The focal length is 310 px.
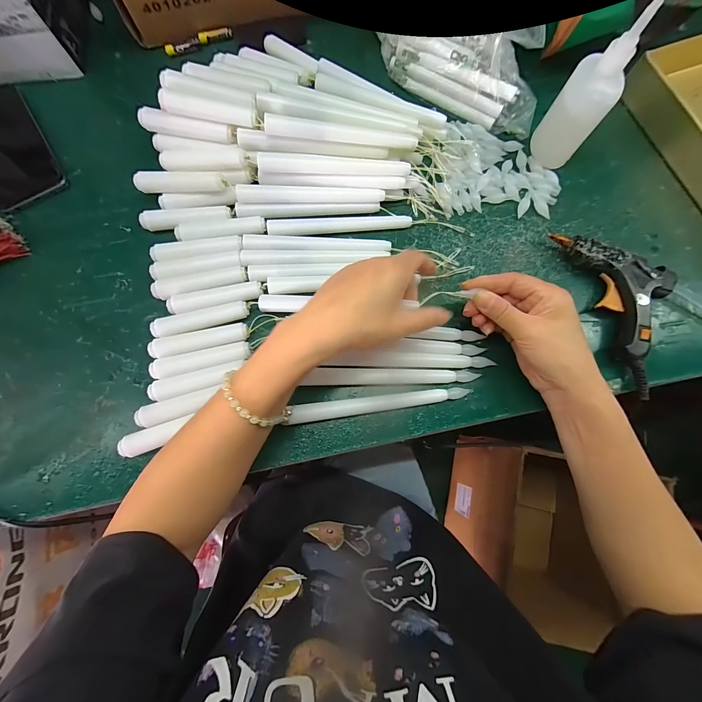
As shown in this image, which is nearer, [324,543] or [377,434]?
[377,434]

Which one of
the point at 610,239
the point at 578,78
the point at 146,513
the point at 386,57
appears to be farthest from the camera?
the point at 386,57

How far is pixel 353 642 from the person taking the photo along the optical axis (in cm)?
24.1

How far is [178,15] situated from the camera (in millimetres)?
354

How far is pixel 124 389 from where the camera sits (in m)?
0.301

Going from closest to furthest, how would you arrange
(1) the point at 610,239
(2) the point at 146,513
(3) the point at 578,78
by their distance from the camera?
1. (2) the point at 146,513
2. (3) the point at 578,78
3. (1) the point at 610,239

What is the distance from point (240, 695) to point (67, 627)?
0.103 metres

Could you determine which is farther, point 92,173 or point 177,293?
point 92,173

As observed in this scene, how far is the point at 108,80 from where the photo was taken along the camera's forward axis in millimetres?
376

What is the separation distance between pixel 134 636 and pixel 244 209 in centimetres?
33.9

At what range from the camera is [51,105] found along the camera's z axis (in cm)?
35.6

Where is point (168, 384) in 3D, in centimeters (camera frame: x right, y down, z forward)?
(-17.0, 3.1, 29.1)

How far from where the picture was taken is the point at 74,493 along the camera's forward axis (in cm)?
28.1

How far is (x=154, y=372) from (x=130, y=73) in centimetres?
38.2

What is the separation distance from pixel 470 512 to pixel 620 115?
32.43 inches

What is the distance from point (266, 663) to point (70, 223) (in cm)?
43.6

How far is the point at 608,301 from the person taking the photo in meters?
0.305

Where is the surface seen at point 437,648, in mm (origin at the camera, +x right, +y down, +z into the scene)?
(65, 222, 234)

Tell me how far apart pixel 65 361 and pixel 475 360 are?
0.397 meters

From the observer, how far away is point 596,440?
0.255 metres

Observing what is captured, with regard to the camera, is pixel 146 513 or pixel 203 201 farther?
pixel 203 201

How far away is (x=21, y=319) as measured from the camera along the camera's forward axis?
0.316m

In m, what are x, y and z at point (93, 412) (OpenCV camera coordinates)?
(-0.244, 0.058, 0.297)
